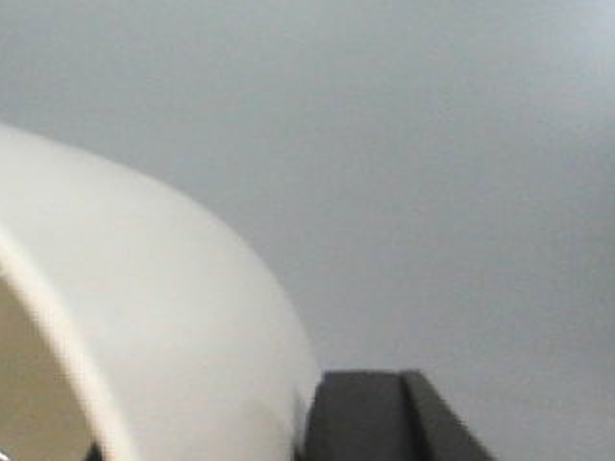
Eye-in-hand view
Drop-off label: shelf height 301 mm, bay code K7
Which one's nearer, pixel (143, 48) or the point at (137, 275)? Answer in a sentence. In the comparison between pixel (143, 48) and the point at (137, 275), the closer to the camera is the point at (137, 275).
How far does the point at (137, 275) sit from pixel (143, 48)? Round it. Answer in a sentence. The real-world distance between pixel (143, 48) and the point at (137, 275) is approximately 176cm.
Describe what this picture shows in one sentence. A blurry close-up shows part of a smooth white curved object with a tan area at its lower left, next to a dark blocky piece, against a plain grey background.
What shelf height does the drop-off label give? 301 mm
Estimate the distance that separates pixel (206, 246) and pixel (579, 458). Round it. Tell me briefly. Going straight from pixel (206, 246) to pixel (579, 458) covers 121cm.
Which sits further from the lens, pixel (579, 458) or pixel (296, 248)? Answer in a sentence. Of pixel (296, 248) and pixel (579, 458), the more distant from the viewpoint is pixel (296, 248).
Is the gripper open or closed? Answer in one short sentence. It can't be told from this photo.
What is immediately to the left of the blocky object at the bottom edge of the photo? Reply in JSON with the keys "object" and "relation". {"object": "smooth white curved object", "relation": "next to"}
